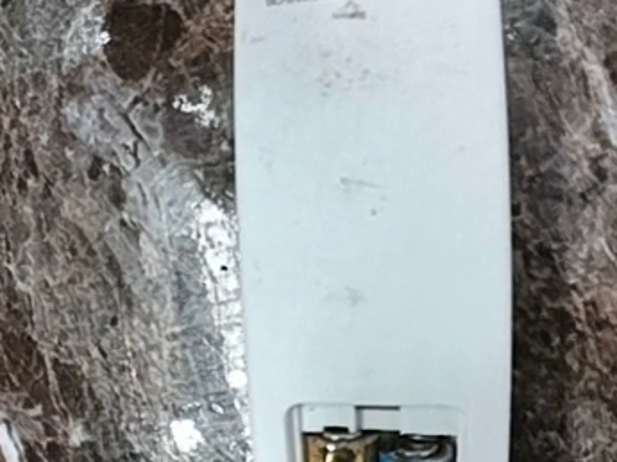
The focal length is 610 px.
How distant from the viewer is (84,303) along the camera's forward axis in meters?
0.11

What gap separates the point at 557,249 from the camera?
8.9 cm

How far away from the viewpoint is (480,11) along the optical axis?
0.231 feet

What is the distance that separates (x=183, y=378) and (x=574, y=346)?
0.07m

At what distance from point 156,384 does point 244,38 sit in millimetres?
63

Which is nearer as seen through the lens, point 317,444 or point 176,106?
point 317,444

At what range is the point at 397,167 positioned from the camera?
0.242 ft

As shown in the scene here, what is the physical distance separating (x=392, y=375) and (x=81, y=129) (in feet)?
0.24

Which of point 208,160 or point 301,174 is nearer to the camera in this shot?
point 301,174

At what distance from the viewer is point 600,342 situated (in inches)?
3.42

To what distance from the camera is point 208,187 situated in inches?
4.07

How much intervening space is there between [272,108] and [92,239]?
0.168ft

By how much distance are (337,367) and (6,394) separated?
0.270 ft

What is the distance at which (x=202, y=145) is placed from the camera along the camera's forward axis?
0.340 ft

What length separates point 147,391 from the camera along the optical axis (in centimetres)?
10.8

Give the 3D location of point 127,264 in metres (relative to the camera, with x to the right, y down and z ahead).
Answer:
(-0.033, 0.006, 0.108)

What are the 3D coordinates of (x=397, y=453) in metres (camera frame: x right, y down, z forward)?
(0.011, 0.029, 0.076)

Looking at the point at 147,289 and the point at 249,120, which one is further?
the point at 147,289

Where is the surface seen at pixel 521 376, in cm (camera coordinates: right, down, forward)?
(3.3, 2.3, 9.0)

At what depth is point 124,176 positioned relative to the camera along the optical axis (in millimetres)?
108

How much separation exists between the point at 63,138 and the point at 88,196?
0.042 ft
